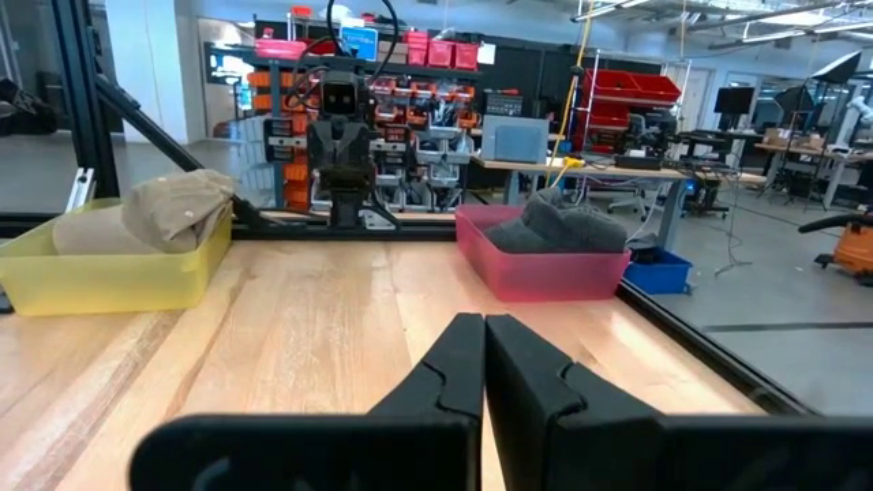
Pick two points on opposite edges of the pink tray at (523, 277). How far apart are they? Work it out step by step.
Actual size ≈ 25.8 cm
Edge pixels: (457, 232), (612, 295)
Size in the image = √((612 - 457)² + (295 - 232)²) = 167 px
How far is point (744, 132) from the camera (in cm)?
448.6
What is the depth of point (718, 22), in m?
4.74
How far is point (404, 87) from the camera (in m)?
2.29
